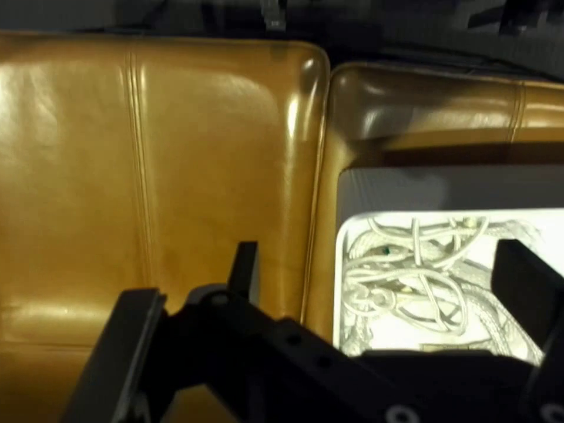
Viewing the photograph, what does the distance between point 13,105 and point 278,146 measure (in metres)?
0.309

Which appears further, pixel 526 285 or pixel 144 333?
pixel 526 285

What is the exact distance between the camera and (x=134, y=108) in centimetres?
50.2

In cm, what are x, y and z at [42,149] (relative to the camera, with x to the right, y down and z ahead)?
(-28.5, -7.4, 52.7)

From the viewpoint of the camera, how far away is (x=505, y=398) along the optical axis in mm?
81

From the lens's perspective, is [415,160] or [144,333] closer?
[144,333]

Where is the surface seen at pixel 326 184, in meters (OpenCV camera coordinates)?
(0.052, -0.031, 0.499)

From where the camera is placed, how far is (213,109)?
49.0 centimetres

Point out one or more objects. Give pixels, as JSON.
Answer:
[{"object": "cord", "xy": [410, 272]}]

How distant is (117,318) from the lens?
107 millimetres

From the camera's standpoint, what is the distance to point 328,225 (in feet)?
1.684

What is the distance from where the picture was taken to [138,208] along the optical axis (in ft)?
1.781

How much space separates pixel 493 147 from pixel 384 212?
0.732 feet

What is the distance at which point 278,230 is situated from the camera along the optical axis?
1.736 feet

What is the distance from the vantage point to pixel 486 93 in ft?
1.555

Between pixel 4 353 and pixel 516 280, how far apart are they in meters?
0.650

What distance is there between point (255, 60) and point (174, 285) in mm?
305

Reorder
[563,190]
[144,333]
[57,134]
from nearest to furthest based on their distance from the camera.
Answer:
[144,333], [563,190], [57,134]
